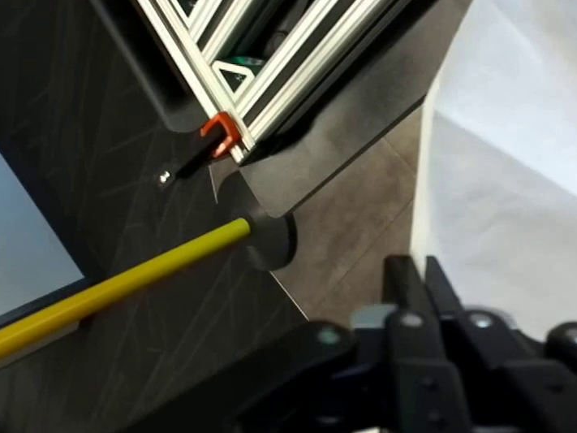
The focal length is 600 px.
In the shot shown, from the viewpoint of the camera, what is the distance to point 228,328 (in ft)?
8.408

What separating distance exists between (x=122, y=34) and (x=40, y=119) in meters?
2.805

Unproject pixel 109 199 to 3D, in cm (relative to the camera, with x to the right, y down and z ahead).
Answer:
(-85.5, -8.1, 287.8)

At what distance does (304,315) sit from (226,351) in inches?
26.39

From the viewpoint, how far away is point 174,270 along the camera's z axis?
1.789 m

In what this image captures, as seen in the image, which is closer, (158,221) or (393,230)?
(393,230)

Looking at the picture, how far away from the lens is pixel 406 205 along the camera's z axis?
1.591 meters

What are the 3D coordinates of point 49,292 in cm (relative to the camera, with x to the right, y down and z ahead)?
(-123.1, 39.1, 309.7)

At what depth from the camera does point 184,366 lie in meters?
3.008

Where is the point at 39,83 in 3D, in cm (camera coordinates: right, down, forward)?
(-123.5, -66.0, 299.8)

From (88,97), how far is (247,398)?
2779 mm

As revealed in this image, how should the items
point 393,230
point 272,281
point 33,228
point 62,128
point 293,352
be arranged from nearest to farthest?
1. point 293,352
2. point 393,230
3. point 272,281
4. point 62,128
5. point 33,228

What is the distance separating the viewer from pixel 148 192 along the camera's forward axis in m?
2.599

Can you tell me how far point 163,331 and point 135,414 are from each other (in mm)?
1029

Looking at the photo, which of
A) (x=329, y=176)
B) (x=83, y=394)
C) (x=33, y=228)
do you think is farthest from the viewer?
(x=83, y=394)

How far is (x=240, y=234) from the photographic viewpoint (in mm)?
1994

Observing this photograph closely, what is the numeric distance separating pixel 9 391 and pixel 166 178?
251.38 inches

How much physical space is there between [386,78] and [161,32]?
226mm

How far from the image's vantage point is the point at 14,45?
305.6 cm

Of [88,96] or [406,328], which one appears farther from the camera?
[88,96]

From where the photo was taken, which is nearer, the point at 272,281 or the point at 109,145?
the point at 272,281

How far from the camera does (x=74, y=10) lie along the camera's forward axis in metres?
2.521

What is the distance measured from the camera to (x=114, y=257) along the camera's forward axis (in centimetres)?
308.9
